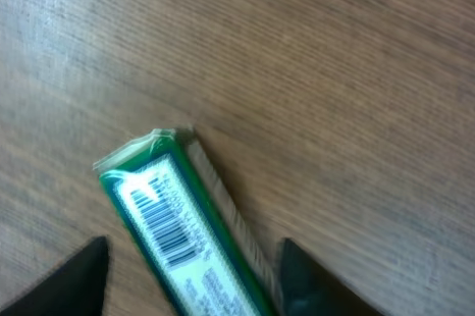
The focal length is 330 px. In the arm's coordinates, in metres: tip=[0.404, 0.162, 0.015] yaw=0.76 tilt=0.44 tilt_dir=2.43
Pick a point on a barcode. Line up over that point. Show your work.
Barcode: at (166, 228)
Spot straight below the gripper: (193, 252)
Error right in the picture ≈ -0.007 m
Error up in the picture ≈ 0.008 m
Picture right, in the arm's axes = (cos(yaw), sin(yaw)) = (cos(0.76), sin(0.76)) = (0.725, 0.689)
Picture up, in the arm's axes = (-sin(yaw), cos(yaw)) = (-0.689, 0.725)
Move = error right × picture right + error up × picture up = -0.007 × (0.725, 0.689) + 0.008 × (-0.689, 0.725) = (-0.011, 0.001) m
Target = tip + move = (0.404, 0.162) + (-0.011, 0.001) = (0.393, 0.163) m
Length of the move = √((-0.011)² + 0.001²) = 0.011 m
Lined up before the move (within 0.02 m)? 0.011 < 0.02, so yes
